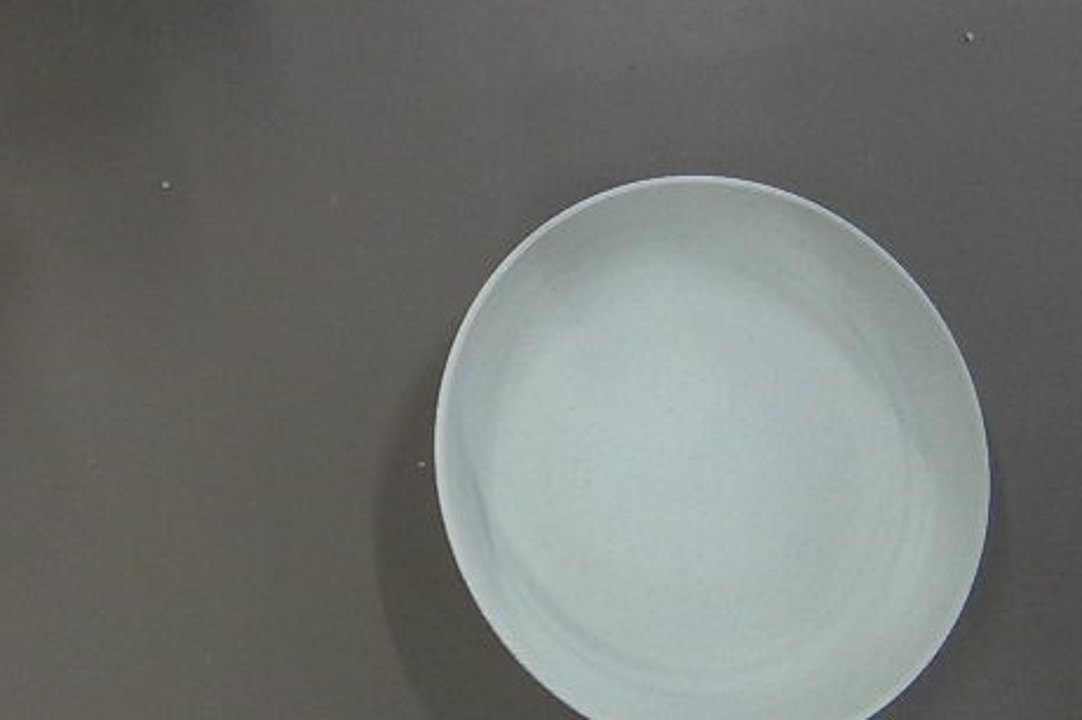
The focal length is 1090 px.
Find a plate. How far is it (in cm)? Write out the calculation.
Pixel: (712, 451)
Opposite edges: (507, 260), (919, 672)
Size in pixels = sqrt((919 - 507)**2 + (672 - 260)**2) = 583 px
Real size ~ 19.9 cm
Distance from the camera = focal length * real size / size in pixels = 1090 * 19.9 / 583 = 37.2 cm
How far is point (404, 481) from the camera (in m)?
0.38
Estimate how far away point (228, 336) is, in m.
0.38
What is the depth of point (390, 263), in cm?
39.2
